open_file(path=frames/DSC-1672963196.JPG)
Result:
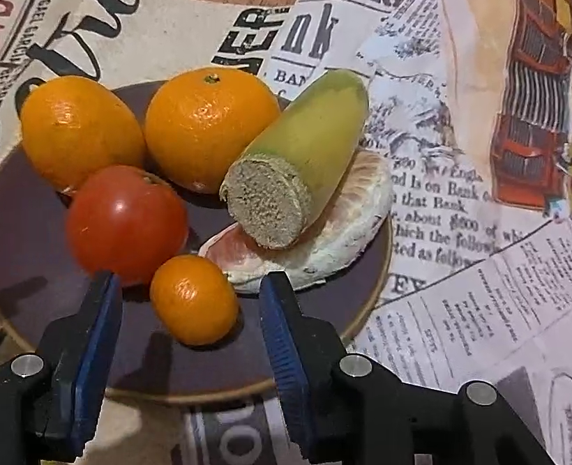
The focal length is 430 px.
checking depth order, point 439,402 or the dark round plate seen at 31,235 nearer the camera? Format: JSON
{"answer": "point 439,402"}

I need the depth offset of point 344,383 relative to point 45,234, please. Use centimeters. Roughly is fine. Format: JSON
{"answer_cm": -10}

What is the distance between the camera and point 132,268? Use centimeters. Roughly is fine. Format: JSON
{"answer_cm": 15}

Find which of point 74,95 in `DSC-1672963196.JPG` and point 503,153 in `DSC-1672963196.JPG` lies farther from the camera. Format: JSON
{"answer": "point 503,153 in `DSC-1672963196.JPG`"}

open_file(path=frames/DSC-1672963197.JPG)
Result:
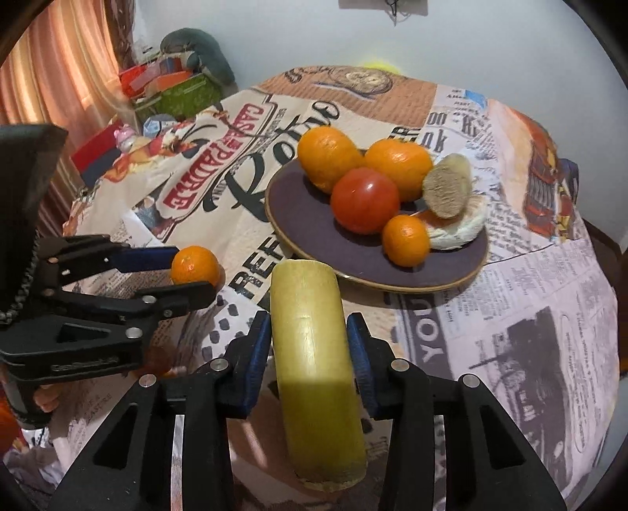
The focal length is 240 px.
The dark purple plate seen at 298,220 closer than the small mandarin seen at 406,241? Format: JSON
{"answer": false}

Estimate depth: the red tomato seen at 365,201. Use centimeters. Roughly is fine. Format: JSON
{"answer_cm": 15}

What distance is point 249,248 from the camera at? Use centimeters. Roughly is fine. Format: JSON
{"answer_cm": 19}

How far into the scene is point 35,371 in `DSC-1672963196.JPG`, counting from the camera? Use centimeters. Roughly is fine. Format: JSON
{"answer_cm": 7}

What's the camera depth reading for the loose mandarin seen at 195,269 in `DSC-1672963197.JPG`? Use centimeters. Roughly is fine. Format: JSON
{"answer_cm": 15}

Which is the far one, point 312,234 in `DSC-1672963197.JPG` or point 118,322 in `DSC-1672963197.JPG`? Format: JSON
{"answer": "point 312,234 in `DSC-1672963197.JPG`"}

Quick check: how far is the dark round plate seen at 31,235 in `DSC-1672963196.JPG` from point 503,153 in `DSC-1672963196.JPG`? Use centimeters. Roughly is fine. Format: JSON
{"answer_cm": 26}

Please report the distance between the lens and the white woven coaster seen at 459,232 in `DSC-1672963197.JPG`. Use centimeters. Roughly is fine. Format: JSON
{"answer_cm": 15}

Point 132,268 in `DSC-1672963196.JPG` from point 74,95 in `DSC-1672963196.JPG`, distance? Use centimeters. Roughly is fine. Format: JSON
{"answer_cm": 8}

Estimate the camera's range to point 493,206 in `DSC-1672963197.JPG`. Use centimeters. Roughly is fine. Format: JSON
{"answer_cm": 19}

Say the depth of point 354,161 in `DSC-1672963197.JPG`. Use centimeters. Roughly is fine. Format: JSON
{"answer_cm": 18}

